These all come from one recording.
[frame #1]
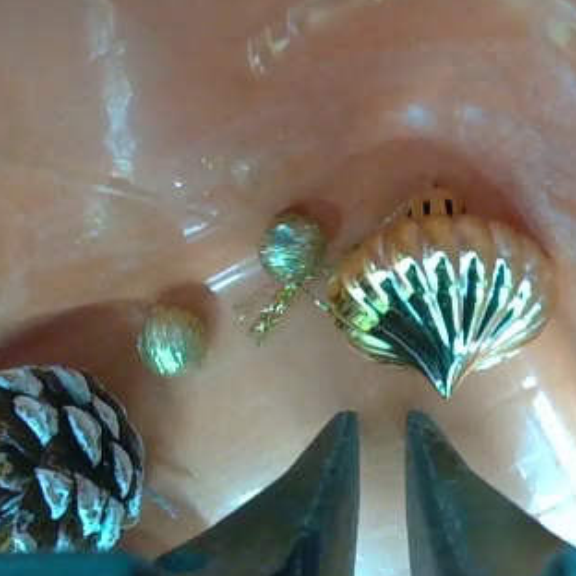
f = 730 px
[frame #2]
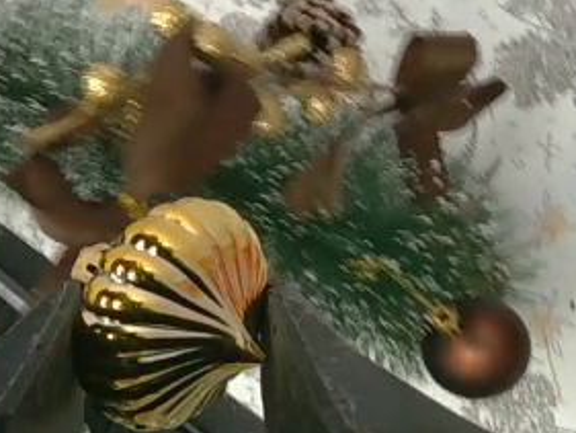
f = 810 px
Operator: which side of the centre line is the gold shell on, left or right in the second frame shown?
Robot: Left
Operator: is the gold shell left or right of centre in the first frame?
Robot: Right
